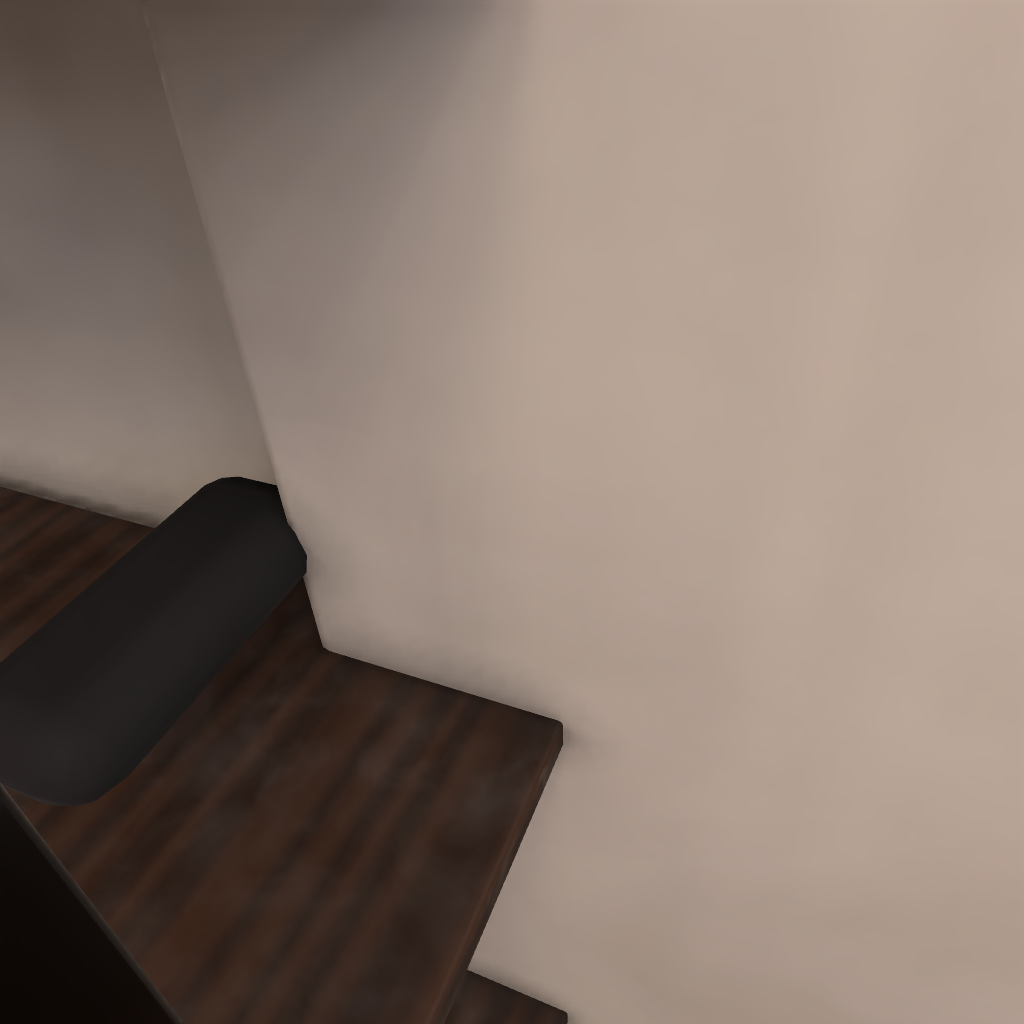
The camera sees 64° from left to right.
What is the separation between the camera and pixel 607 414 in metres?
0.341

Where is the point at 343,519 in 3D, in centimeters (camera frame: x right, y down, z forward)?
(-9.3, 0.4, 45.0)

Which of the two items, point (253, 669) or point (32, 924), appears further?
point (253, 669)

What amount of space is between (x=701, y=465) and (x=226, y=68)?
0.243 metres

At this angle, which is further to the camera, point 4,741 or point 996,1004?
point 996,1004

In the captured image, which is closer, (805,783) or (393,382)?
(393,382)

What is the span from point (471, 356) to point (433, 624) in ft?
0.605

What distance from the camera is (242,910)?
404mm

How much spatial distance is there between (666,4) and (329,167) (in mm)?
143

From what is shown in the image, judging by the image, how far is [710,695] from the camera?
1.377 feet

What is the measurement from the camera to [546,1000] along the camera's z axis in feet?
2.469

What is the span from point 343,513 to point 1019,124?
13.33 inches

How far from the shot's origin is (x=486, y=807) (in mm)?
442

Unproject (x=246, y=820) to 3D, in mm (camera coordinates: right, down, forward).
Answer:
(-144, 168, 442)

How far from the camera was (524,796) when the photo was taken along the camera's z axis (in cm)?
44.6

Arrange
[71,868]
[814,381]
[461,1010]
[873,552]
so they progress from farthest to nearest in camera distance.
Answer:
[461,1010] → [71,868] → [873,552] → [814,381]

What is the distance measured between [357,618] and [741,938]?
0.339 m

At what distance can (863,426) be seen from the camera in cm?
30.1

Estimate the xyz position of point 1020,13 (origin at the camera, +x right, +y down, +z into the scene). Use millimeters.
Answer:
(134, -132, 215)

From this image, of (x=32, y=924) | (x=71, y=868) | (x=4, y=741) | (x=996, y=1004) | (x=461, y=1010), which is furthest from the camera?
(x=461, y=1010)

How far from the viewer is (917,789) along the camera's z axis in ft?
1.319

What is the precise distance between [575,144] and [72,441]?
20.88 inches

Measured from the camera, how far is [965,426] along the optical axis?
0.286 metres
